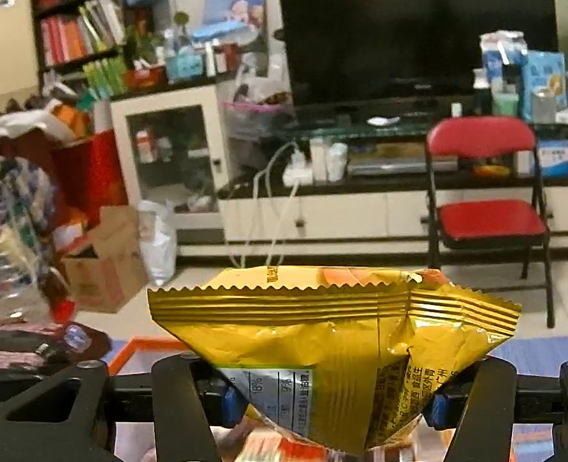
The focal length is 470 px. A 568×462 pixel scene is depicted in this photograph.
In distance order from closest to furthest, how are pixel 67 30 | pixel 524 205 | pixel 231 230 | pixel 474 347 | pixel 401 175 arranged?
1. pixel 474 347
2. pixel 524 205
3. pixel 401 175
4. pixel 231 230
5. pixel 67 30

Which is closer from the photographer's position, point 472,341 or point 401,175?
point 472,341

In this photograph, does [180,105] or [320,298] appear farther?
[180,105]

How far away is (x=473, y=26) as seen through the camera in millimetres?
1459

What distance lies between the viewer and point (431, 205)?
3.998 ft

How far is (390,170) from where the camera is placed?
4.904 ft

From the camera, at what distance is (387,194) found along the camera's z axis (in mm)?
1450

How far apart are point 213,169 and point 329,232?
0.51 m

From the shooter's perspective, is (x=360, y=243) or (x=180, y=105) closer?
(x=360, y=243)

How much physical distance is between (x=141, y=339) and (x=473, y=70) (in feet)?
5.01

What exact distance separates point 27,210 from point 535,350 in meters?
1.49

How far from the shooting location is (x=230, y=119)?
1.68 meters

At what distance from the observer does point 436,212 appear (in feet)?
4.07

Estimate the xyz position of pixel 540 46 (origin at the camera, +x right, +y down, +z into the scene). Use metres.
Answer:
(0.882, -0.652, 1.401)

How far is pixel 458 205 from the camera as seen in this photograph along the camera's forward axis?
1.25 meters

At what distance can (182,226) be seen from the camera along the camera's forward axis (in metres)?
1.82

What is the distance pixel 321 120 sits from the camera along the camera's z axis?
5.457 feet

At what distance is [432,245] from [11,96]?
1.99 m

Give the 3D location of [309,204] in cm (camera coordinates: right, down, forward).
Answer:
(8.2, -8.6, 154.5)

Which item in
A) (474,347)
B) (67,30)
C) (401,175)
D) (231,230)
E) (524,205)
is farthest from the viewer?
(67,30)

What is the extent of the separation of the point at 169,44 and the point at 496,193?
4.524 ft

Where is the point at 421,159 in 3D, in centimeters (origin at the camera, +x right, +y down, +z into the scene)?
(44.7, -23.5, 149.9)

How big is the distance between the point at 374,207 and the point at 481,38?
701 mm
